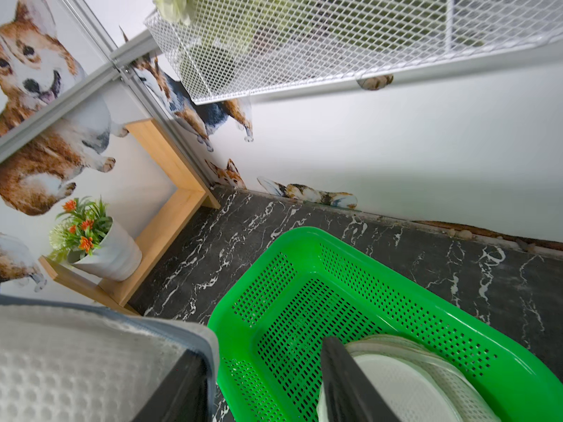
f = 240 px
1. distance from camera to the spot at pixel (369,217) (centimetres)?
53.3 centimetres.
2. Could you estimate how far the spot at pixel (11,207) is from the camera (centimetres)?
48.5 centimetres.
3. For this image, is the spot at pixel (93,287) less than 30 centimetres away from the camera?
No.
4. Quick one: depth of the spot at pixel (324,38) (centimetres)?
22.7 centimetres.
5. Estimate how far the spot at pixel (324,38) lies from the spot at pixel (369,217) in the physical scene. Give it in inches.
14.9 inches.
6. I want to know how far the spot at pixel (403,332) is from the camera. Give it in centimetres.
36.4 centimetres.
